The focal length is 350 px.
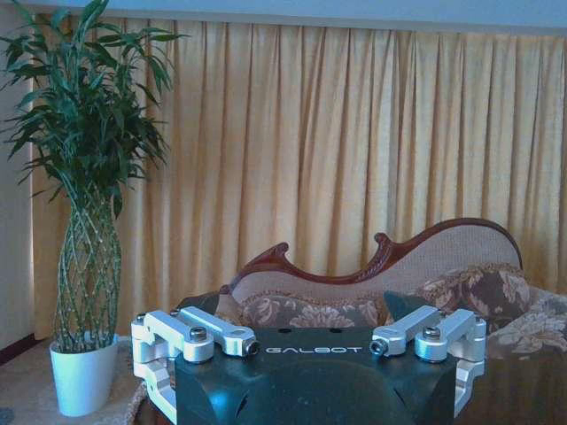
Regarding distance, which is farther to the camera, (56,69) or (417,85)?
(417,85)

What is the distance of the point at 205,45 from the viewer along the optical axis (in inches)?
95.94

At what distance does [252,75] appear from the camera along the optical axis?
2.454m

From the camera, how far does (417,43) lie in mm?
2455

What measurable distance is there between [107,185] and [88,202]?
5.03 inches

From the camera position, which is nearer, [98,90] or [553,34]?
[98,90]

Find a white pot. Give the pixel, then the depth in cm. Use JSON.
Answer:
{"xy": [84, 375], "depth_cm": 176.5}

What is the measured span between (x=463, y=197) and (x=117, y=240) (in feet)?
7.622

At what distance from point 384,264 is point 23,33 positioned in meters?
2.785

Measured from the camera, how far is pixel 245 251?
2.530 metres

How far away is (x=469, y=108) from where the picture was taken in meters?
2.492

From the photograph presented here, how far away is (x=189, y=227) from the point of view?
8.239 ft

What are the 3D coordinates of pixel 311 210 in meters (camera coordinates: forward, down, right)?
(2.522, -0.047, 0.189)

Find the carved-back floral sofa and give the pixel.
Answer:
(381, 288)

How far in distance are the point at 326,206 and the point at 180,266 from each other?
1136mm

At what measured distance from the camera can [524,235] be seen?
2538 millimetres

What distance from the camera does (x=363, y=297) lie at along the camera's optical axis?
5.981ft

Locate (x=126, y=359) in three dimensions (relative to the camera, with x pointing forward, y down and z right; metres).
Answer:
(2.325, 0.956, -1.067)
